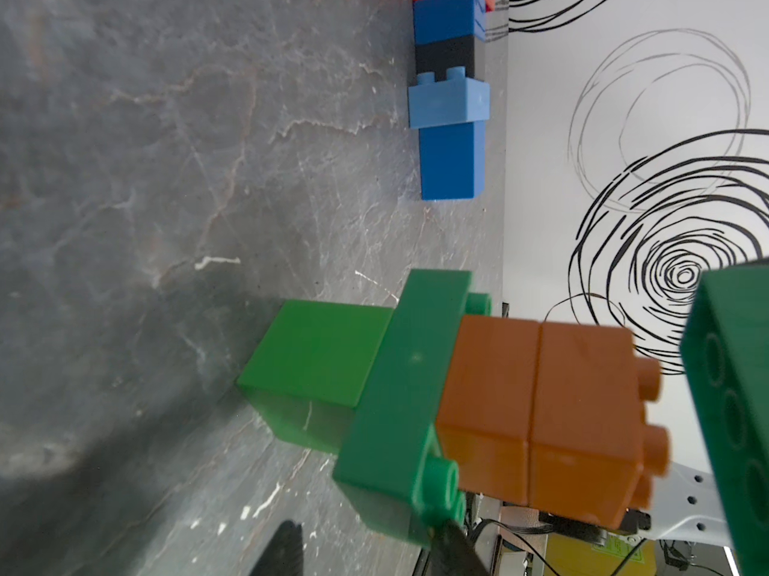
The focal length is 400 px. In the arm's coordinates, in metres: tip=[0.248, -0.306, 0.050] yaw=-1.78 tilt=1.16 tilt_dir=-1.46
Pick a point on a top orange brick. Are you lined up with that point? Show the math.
Top orange brick: at (585, 418)
Where the gripper would land, going straight down: (365, 536)
Gap right in the picture: about 0.011 m
Gap up in the picture: about 0.031 m
Picture right, in the arm's axes = (cos(yaw), sin(yaw)) = (cos(-1.78), sin(-1.78)) = (-0.208, -0.978)
Picture up, in the arm's axes = (-sin(yaw), cos(yaw)) = (0.978, -0.208)
Move = gap right * picture right + gap up * picture up = 0.011 * (-0.208, -0.978) + 0.031 * (0.978, -0.208) = (0.028, -0.017) m
Target = tip + move = (0.248, -0.306) + (0.028, -0.017) = (0.276, -0.323) m
Distance to move = sqrt(0.028^2 + (-0.017)^2) = 0.033 m
Lined up (within 0.02 m)? 0.033 >= 0.02, so no
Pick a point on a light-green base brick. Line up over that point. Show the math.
Light-green base brick: at (317, 356)
Where the gripper would land, going straight down: (365, 536)
Gap right in the picture: about 0.015 m (measured in the arm's xy plane; from this camera angle, the point appears left of the landing spot)
Gap up in the picture: about 0.034 m
Picture right, in the arm's axes = (cos(yaw), sin(yaw)) = (cos(-1.78), sin(-1.78)) = (-0.208, -0.978)
Picture up, in the arm's axes = (-sin(yaw), cos(yaw)) = (0.978, -0.208)
Move = gap right * picture right + gap up * picture up = 0.015 * (-0.208, -0.978) + 0.034 * (0.978, -0.208) = (0.030, -0.022) m
Target = tip + move = (0.248, -0.306) + (0.030, -0.022) = (0.278, -0.328) m
Distance to move = sqrt(0.030^2 + (-0.022)^2) = 0.037 m
Already lined up (within 0.02 m)? 0.037 >= 0.02, so no
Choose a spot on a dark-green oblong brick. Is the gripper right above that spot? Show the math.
Dark-green oblong brick: at (408, 392)
Where the gripper would land, going straight down: (365, 536)
Gap right in the picture: about 0.009 m
Gap up in the picture: about 0.031 m
Picture right, in the arm's axes = (cos(yaw), sin(yaw)) = (cos(-1.78), sin(-1.78)) = (-0.208, -0.978)
Picture up, in the arm's axes = (-sin(yaw), cos(yaw)) = (0.978, -0.208)
Move = gap right * picture right + gap up * picture up = 0.009 * (-0.208, -0.978) + 0.031 * (0.978, -0.208) = (0.028, -0.015) m
Target = tip + move = (0.248, -0.306) + (0.028, -0.015) = (0.276, -0.321) m
Distance to move = sqrt(0.028^2 + (-0.015)^2) = 0.032 m
Lined up (within 0.02 m)? 0.032 >= 0.02, so no
